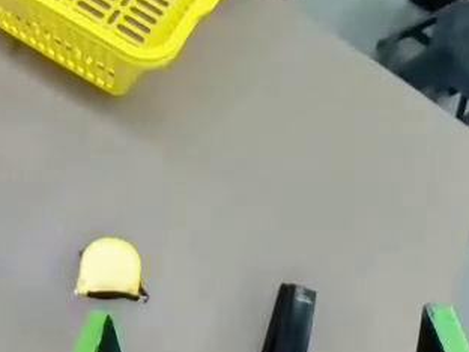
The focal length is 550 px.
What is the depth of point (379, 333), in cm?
59.9
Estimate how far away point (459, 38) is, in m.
1.470
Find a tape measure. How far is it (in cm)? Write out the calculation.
Position in the image: (110, 270)
Edges: (110, 299), (112, 237)
Size in pixels = √((112 − 110)² + (299 − 237)²) = 62 px
Physical size ≈ 5.9 cm
Depth = focal length × physical size ÷ size in pixels = 550 × 5.9 ÷ 62 = 52.3 cm
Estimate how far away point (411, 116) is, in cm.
69.6
